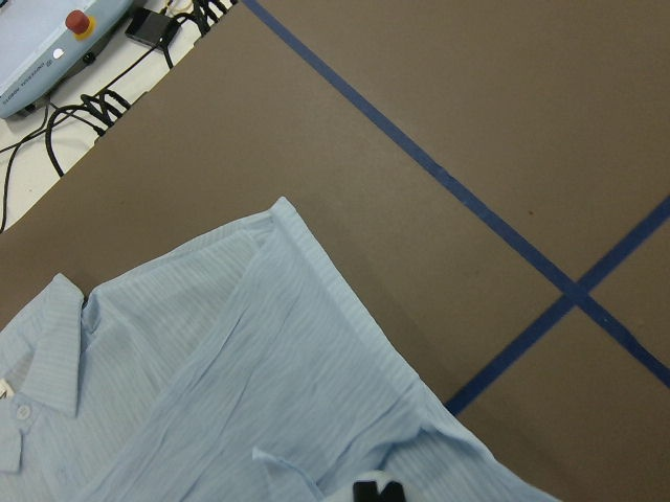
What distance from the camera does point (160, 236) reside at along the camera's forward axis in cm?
42.3

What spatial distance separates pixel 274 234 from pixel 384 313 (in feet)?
0.358

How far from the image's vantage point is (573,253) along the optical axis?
319 millimetres

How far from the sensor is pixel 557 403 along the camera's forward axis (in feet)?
0.971

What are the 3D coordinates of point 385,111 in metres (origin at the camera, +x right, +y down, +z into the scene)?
(0.040, -0.113, 0.394)

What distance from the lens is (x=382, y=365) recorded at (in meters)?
0.321

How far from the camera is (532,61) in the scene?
36.9cm

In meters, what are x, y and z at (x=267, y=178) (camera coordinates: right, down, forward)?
(-0.058, -0.060, 0.409)

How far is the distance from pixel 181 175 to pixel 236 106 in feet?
0.264

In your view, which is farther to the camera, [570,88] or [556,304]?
[570,88]

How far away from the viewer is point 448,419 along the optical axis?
299 millimetres

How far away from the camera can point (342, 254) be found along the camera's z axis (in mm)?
367

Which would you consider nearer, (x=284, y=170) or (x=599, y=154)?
(x=599, y=154)

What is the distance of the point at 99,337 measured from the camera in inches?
16.06

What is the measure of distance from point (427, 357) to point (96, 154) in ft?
1.222

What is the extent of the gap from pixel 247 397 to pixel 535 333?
20.4 centimetres

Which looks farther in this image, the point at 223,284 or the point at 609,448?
the point at 223,284

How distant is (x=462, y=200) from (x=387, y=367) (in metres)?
0.132

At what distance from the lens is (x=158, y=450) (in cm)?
36.2

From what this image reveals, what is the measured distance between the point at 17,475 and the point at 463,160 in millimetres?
436

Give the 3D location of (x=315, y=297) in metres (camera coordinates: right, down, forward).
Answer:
(-0.015, 0.035, 0.356)

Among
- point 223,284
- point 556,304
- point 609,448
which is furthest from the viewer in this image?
point 223,284

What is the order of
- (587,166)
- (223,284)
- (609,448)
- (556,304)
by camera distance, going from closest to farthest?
(609,448) → (556,304) → (587,166) → (223,284)
